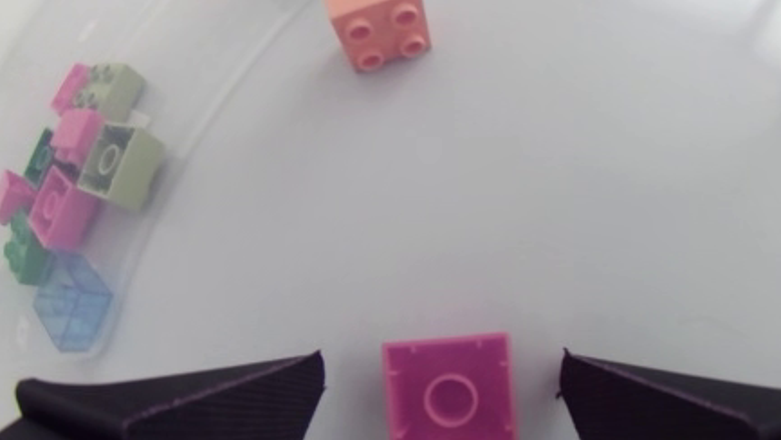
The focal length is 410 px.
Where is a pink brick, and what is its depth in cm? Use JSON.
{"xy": [448, 372], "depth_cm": 9.8}
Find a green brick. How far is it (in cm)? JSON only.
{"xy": [127, 152], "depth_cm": 12.0}
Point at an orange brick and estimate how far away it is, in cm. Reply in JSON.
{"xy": [376, 9], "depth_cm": 11.5}
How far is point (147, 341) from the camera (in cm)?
12.9
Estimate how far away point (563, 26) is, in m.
0.14
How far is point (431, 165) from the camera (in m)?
0.13
